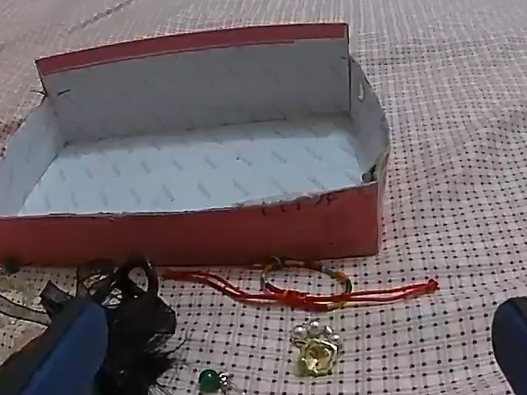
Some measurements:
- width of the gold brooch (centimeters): 2.3
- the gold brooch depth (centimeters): 21.1
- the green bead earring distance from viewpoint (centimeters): 19.9
